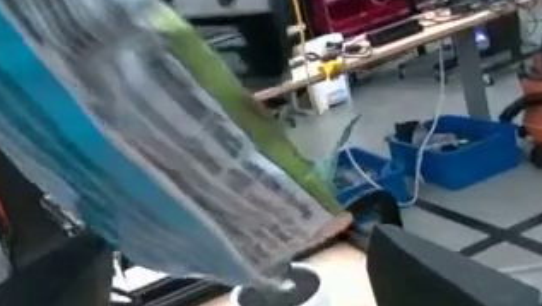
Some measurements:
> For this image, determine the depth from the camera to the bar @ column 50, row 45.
7.1 cm
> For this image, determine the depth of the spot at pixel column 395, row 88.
452.8 cm
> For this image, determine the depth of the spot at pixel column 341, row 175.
288.5 cm
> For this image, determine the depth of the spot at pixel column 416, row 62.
488.7 cm
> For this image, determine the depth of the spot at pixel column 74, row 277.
7.5 cm
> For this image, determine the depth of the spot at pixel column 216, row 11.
17.1 cm
